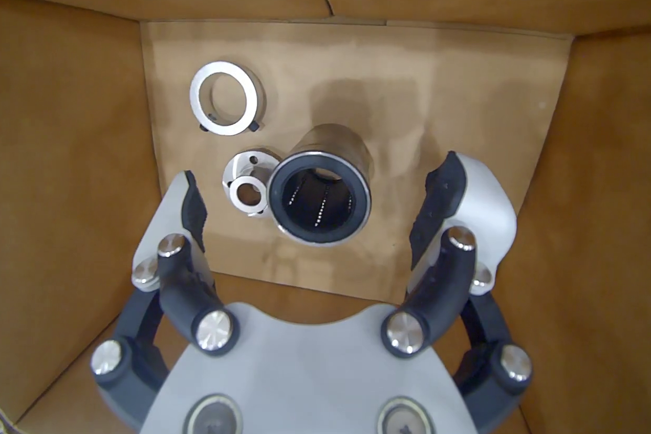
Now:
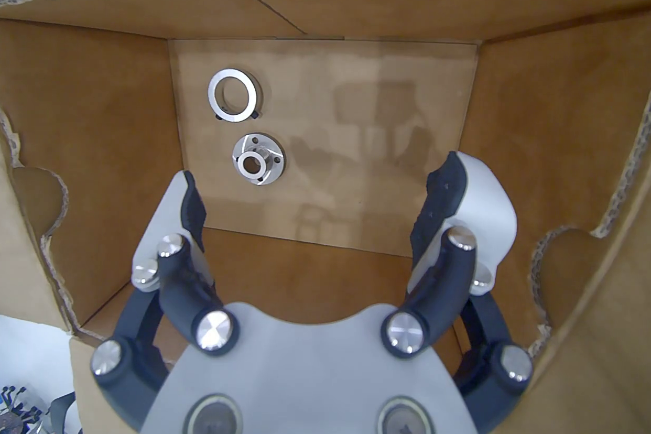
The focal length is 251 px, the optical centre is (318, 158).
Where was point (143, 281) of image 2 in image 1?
on the gripper
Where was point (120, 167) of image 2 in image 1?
[59, 200]
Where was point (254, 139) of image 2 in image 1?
[252, 159]
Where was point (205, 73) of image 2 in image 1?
[187, 67]
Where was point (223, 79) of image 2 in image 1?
[211, 76]
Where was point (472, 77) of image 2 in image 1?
[559, 86]
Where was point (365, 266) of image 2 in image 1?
hidden
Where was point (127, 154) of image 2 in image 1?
[70, 181]
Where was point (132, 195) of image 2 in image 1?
[80, 237]
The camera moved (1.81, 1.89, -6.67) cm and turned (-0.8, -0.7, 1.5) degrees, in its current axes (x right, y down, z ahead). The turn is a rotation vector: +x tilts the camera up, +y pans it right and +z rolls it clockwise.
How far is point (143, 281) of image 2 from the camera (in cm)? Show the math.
In image 1: it moves with the camera, so can't triangulate
Depth by eye ≈ 7.7 cm
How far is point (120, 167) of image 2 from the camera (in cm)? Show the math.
In image 1: (59, 200)
Lens distortion: too large to triangulate
Depth by eye ≈ 20.7 cm
